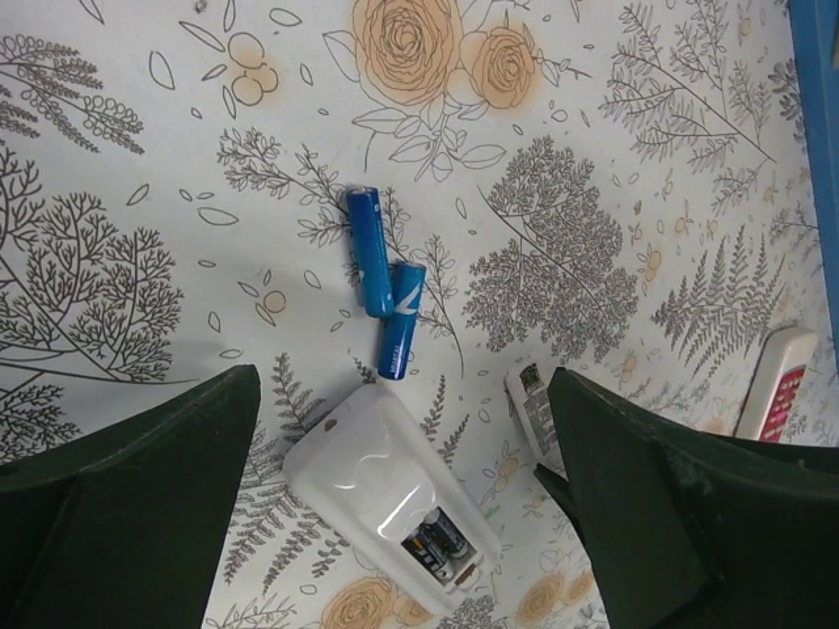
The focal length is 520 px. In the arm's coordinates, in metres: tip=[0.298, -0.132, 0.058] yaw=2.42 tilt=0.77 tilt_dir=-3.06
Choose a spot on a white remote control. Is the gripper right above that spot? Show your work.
White remote control: pixel (788, 350)
Going straight down, the gripper lands at: (339, 336)
Offset right in the image ≈ 0.345 m
Offset up in the image ≈ -0.079 m
Image right, in the arm's axes = (cos(yaw), sin(yaw)) = (cos(2.42), sin(2.42)) = (-0.751, 0.661)
Image up, in the arm's axes = (-sin(yaw), cos(yaw)) = (-0.661, -0.751)
Move = offset right × image right + offset up × image up = 0.345 × (-0.751, 0.661) + (-0.079) × (-0.661, -0.751) = (-0.207, 0.287) m
Target = tip + move = (0.298, -0.132) + (-0.207, 0.287) = (0.091, 0.155) m
Distance to move = √((-0.207)² + 0.287²) = 0.354 m
Lined up (within 0.02 m)? 0.354 ≥ 0.02, so no
